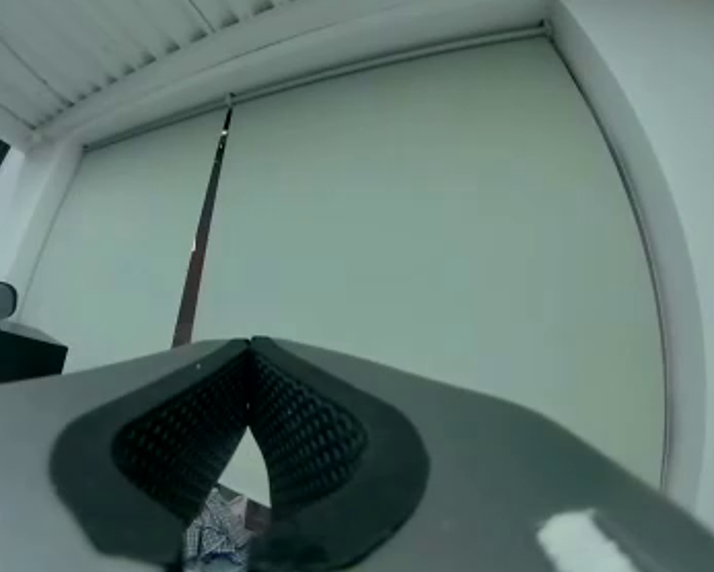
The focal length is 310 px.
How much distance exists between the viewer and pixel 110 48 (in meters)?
1.17

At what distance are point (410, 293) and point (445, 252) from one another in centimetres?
17.3

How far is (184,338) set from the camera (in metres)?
1.23

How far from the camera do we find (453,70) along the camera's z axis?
3.813 feet

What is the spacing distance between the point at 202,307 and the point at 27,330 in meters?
0.77

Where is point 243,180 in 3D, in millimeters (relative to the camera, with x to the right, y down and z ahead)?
(-519, -486, 1325)

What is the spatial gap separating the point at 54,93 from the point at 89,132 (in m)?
0.57

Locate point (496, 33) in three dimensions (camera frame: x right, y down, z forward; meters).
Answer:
(0.721, -1.038, 1.114)

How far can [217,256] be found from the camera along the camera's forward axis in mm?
1276

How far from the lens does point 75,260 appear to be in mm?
1517

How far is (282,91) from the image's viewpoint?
4.571 ft

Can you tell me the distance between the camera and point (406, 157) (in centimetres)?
114.9

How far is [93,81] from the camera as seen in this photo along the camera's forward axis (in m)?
1.42

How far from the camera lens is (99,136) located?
5.644 feet

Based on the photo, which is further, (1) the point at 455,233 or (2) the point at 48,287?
(2) the point at 48,287

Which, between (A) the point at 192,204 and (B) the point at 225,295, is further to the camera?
(A) the point at 192,204

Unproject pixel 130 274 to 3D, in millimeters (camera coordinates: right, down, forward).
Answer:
(-1167, 9, 1367)

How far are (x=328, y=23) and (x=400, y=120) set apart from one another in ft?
1.94

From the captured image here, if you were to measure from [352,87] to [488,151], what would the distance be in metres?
0.69

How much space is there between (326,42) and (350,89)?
0.26 m
